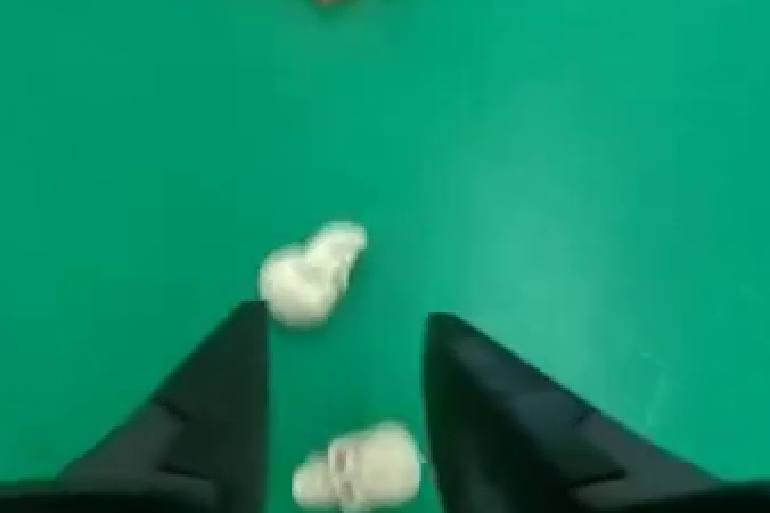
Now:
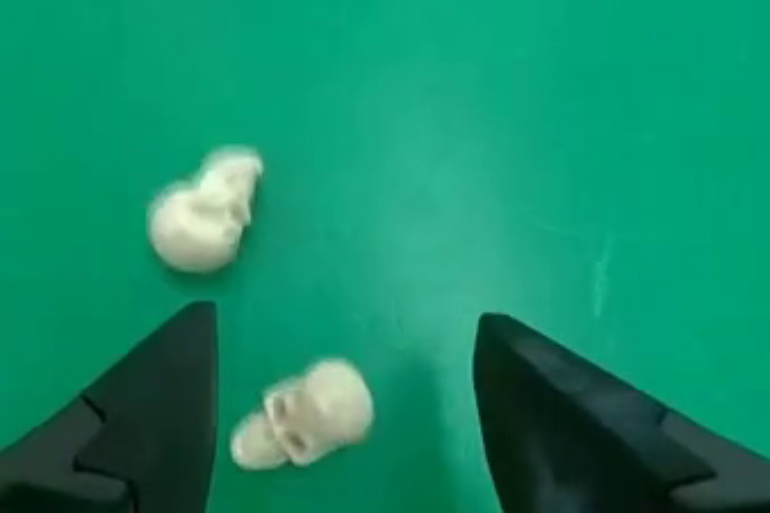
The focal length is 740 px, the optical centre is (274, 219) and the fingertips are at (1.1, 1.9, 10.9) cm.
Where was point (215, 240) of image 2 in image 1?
[314, 302]
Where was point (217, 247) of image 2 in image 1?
[315, 309]
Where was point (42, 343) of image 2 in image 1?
[151, 357]
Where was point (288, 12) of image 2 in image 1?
[416, 101]
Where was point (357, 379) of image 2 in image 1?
[413, 451]
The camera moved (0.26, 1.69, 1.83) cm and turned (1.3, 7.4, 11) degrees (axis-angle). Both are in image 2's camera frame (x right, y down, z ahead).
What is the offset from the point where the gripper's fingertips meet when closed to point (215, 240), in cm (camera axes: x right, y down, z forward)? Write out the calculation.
In image 1: (314, 302)
Lens distortion: small
Without the rotation = (314, 302) rotated by (-1.3, -7.4, -11) degrees = (236, 319)
Disparity in y = 319 - 240 = 79 px
Pixels from centre = 319 - 219 = 100 px
Depth = (focal length × move down - pixels from centre × move ahead) / disparity = (740 × 1.69 - 100 × 1.83) / 79 = (1250.6 - 183) / 79 = 1067.6 / 79 = 13.5 cm
Right of the camera = (x - centre x) × depth / focal length = (215 - 274) × 13.5 / 740 = -1.1 cm
Down from the camera = (y - centre y) × depth / focal length = (240 - 219) × 13.5 / 740 = 0.4 cm
From the fingertips = (right, down, depth) - fingertips = (-1.1, 0.4, 13.5) - (1.1, 1.9, 10.9) = (-2.2, -1.5, 2.6) cm
Between the fingers? no
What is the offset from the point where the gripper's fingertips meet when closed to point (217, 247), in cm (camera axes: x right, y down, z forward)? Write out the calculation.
In image 1: (315, 309)
Lens distortion: small
Without the rotation = (315, 309) rotated by (-1.3, -7.4, -11) degrees = (238, 326)
Disparity in y = 326 - 247 = 79 px
Pixels from centre = 326 - 219 = 107 px
Depth = (focal length × move down - pixels from centre × move ahead) / disparity = (740 × 1.69 - 107 × 1.83) / 79 = (1250.6 - 195.81) / 79 = 1054.79 / 79 = 13.4 cm
Right of the camera = (x - centre x) × depth / focal length = (217 - 274) × 13.4 / 740 = -1.0 cm
Down from the camera = (y - centre y) × depth / focal length = (247 - 219) × 13.4 / 740 = 0.5 cm
From the fingertips = (right, down, depth) - fingertips = (-1.0, 0.5, 13.4) - (1.1, 1.9, 10.9) = (-2.1, -1.4, 2.5) cm
Between the fingers? no
